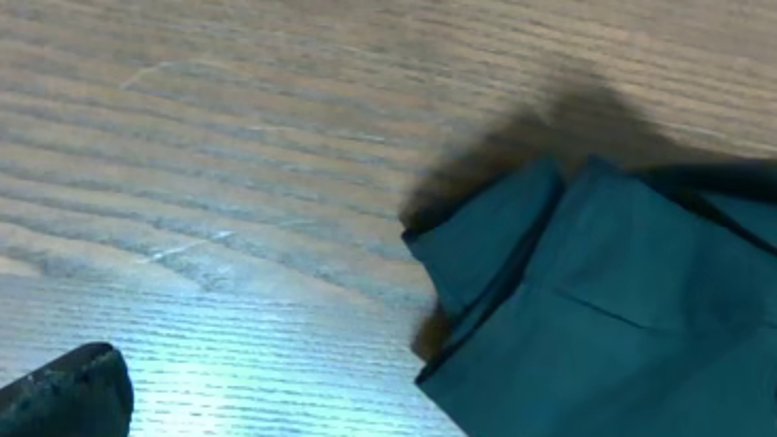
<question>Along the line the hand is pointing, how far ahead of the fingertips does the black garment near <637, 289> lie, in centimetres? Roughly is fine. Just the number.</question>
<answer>17</answer>
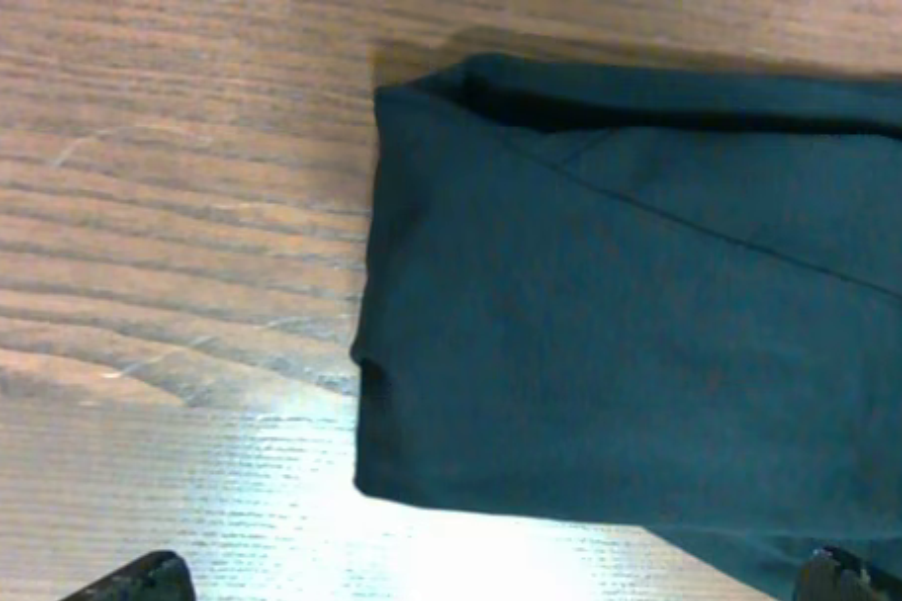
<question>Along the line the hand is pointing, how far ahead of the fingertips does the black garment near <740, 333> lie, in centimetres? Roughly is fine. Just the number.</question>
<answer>14</answer>
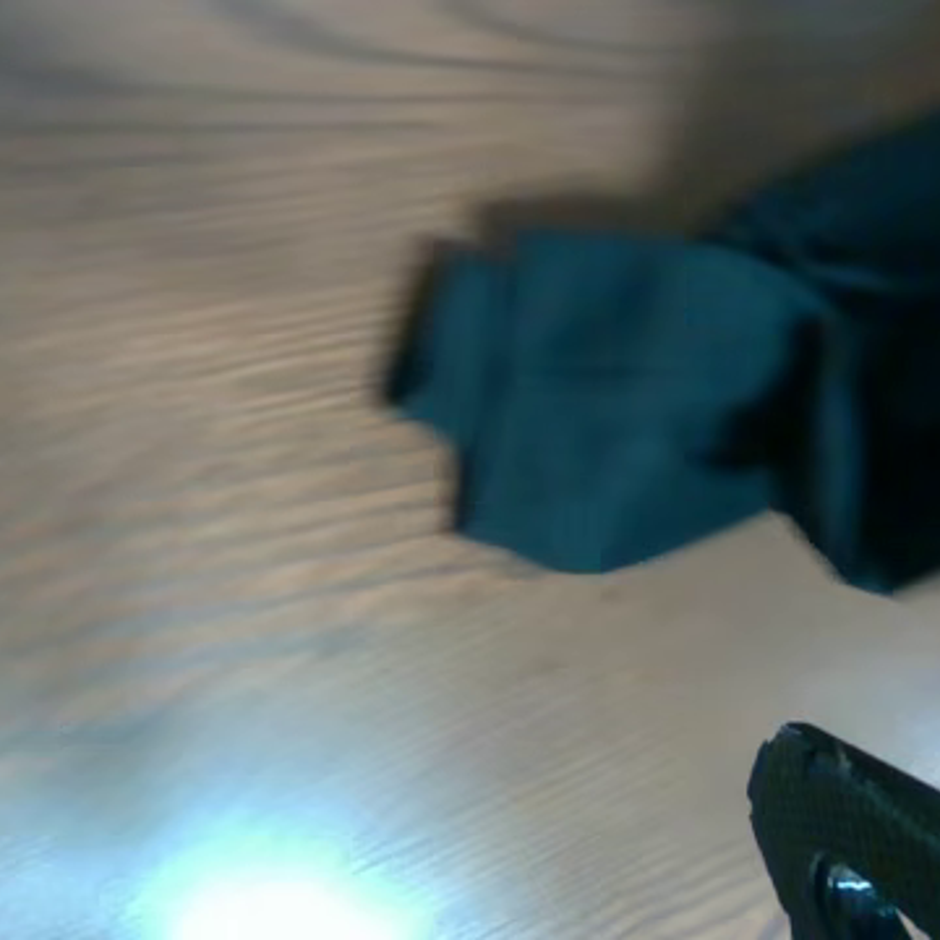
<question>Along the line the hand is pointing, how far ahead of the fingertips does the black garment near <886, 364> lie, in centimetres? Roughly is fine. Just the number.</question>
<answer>30</answer>
